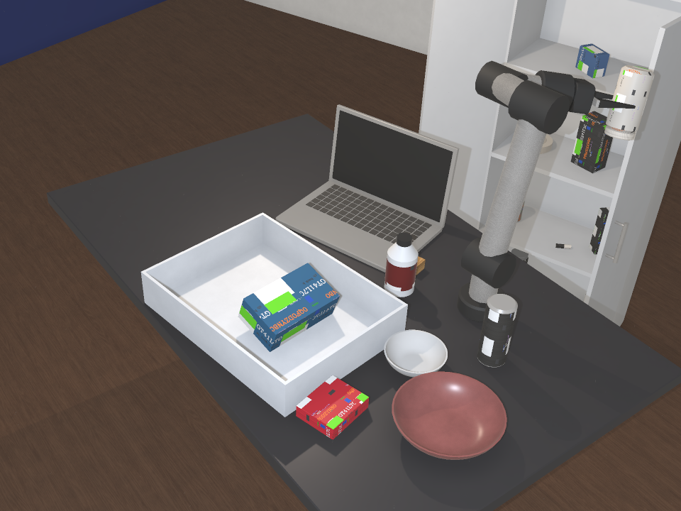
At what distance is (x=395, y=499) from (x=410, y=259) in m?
0.50

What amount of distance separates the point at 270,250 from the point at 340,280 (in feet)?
0.67

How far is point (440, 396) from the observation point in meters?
1.46

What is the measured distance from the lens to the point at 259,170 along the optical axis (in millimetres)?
2048

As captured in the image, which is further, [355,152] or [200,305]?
[355,152]

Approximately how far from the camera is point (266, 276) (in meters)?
1.72

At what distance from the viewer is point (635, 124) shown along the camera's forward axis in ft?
5.52

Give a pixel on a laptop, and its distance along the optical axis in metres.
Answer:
(377,189), 1.932 metres

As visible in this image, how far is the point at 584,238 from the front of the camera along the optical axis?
2.91 m

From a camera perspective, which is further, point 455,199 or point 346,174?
point 455,199

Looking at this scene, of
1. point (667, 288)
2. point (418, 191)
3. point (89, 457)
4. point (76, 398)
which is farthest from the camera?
point (667, 288)

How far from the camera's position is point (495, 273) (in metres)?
1.56

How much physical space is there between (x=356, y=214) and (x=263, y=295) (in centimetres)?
42.1

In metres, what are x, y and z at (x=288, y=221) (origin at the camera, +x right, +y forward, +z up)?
(-0.113, 1.859, 0.073)

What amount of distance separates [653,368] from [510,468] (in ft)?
1.26

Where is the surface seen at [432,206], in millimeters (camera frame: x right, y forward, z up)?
(200, 1862, 106)

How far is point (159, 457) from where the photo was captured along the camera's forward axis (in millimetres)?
2482

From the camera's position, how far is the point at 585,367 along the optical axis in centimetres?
154.9

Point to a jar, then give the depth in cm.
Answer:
[631,94], 165.7 cm
